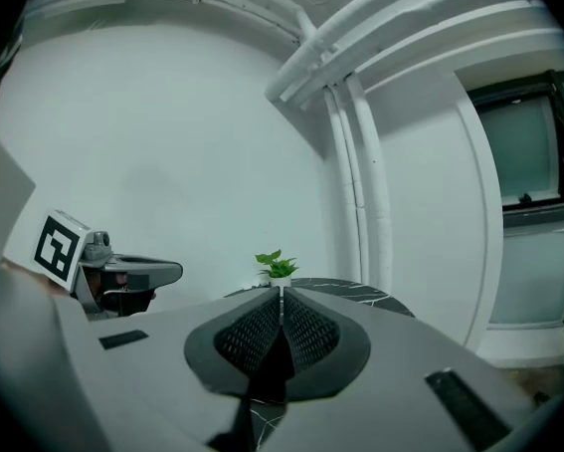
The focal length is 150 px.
Input: How far away does point <215, 238> sit from the point where this was shot?
Output: about 705mm
Input: How far away does point <193, 208> sit from the point where this was shot?
Output: about 648mm
Input: How far away does point <154, 196> sit from the point where this was shot?
Output: about 544mm
Input: How far away does point <376, 127> sit from the point where this was shot?
Output: about 772mm
Input: How far away does point <249, 310> sit from the point where this was shot?
Output: about 81mm
Input: How far away does point <294, 212> sit from the point where this was shot?
Output: about 991mm
